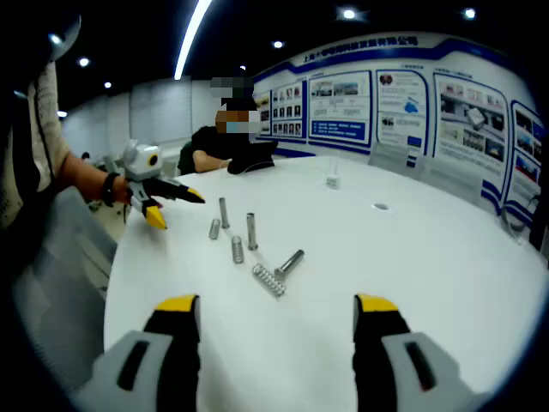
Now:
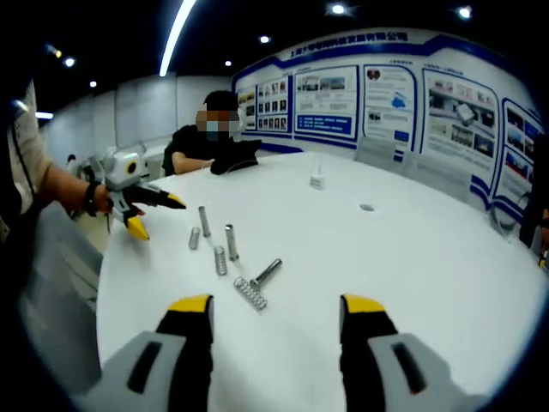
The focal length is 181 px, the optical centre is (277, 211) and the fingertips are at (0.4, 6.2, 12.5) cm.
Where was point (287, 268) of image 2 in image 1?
[308, 259]
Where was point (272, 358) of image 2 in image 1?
[288, 345]
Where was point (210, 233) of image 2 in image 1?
[229, 224]
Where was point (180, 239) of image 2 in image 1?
[199, 230]
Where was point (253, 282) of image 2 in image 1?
[277, 270]
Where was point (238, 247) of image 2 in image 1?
[256, 237]
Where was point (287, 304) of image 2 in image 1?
[306, 293]
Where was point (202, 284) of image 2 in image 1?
[219, 271]
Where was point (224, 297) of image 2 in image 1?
[240, 284]
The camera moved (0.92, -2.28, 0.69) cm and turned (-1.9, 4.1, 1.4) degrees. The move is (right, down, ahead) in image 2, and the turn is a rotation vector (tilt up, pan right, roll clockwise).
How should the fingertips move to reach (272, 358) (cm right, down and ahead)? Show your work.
Match in image 1: (288, 345)
Lens distortion: too large to triangulate
Estimated depth: about 13.3 cm
Right of the camera: about -0.5 cm
Down from the camera: about 14.3 cm
From the fingertips = (right, down, depth) - fingertips = (-0.5, 14.3, 13.3) - (0.4, 6.2, 12.5) = (-0.9, 8.1, 0.8) cm
Between the fingers? no
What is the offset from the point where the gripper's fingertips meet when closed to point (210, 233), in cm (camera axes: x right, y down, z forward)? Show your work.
Match in image 1: (229, 224)
Lens distortion: too large to triangulate
Estimated depth: about 31.9 cm
Right of the camera: about -12.5 cm
Down from the camera: about 4.0 cm
From the fingertips = (right, down, depth) - fingertips = (-12.5, 4.0, 31.9) - (0.4, 6.2, 12.5) = (-12.9, -2.2, 19.4) cm
Between the fingers? no
